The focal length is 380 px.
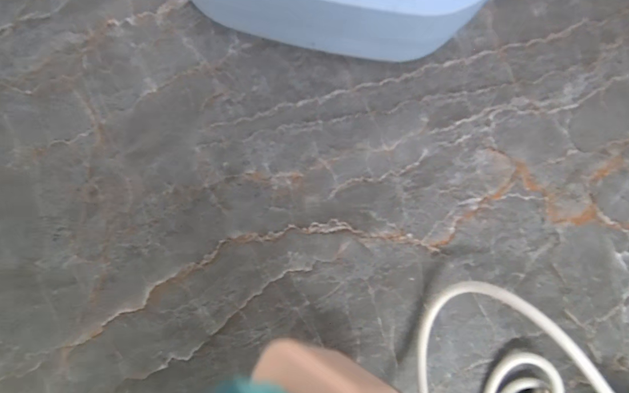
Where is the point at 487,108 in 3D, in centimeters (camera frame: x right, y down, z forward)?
(5.3, -2.5, 13.5)

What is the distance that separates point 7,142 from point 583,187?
0.602ft

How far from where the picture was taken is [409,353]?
0.124 m

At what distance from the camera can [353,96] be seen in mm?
129

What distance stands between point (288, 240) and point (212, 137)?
39 mm

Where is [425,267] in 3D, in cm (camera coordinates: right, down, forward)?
(3.4, 2.2, 12.7)

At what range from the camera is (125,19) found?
0.121 metres

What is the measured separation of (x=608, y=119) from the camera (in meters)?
0.141

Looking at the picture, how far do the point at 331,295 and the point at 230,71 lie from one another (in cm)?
7.4

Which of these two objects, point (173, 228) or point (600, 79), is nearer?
point (173, 228)

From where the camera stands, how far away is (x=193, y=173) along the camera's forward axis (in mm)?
119

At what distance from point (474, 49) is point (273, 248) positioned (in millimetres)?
87

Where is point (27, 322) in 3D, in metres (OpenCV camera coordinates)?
(-0.091, 0.037, 0.106)

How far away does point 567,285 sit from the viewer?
13.3 cm

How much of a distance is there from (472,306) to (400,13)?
0.084 meters

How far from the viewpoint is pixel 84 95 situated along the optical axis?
11.7 centimetres

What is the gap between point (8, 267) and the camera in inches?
4.21

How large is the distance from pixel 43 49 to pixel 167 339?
0.094 metres

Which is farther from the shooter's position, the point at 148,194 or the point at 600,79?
the point at 600,79

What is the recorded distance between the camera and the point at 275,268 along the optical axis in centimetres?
12.0
